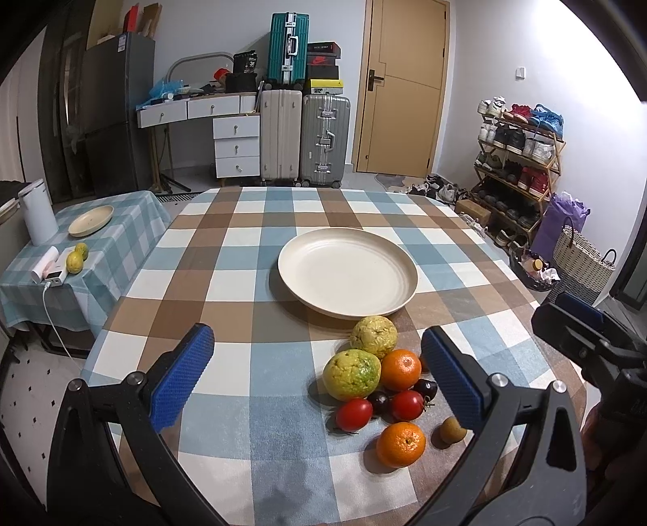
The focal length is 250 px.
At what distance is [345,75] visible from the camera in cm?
185.2

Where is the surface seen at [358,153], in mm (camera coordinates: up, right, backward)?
(1000, 415, -2341)

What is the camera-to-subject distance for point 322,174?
1.865 m

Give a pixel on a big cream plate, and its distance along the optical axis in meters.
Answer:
(348, 271), 0.365 meters

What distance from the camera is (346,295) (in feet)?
1.067

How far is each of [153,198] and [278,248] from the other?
31.01 inches

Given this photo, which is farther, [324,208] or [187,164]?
[187,164]

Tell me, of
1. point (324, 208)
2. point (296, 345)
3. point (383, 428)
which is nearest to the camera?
point (383, 428)

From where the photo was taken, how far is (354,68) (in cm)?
182.0

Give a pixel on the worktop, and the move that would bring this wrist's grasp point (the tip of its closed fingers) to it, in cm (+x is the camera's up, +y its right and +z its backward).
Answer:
[227, 283], offset (-0.7, -12.5, -20.0)

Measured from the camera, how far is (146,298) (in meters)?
0.285

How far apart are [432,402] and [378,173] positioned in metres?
2.561

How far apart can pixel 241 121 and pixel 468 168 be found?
206.3 centimetres

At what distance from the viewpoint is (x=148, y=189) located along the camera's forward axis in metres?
1.765

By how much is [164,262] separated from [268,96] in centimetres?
159.0

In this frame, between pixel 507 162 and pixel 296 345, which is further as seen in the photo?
pixel 507 162

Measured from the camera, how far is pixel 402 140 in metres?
2.305

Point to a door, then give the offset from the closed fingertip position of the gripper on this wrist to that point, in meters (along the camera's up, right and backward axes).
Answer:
(400,85), offset (1.692, 0.827, -1.818)

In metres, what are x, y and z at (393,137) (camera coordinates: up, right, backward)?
(1.188, 0.781, -2.279)

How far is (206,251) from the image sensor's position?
38.9cm
